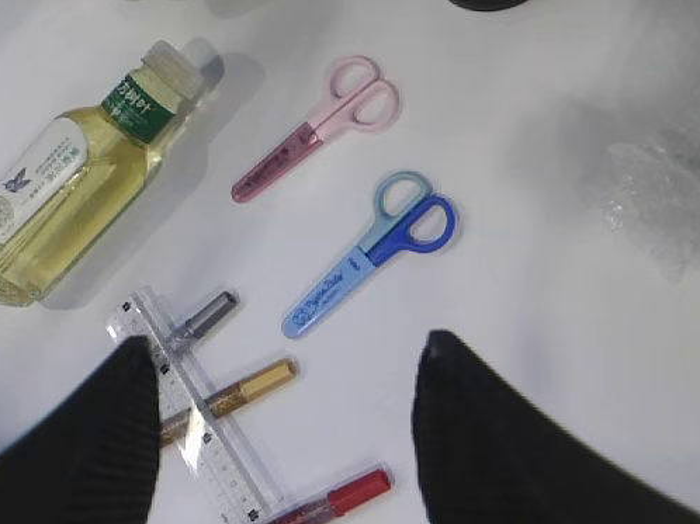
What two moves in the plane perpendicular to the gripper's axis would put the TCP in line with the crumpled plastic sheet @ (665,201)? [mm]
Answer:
Go 198 millimetres right and 69 millimetres down.
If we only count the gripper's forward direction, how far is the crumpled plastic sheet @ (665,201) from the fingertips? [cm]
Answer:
21.5 centimetres more.
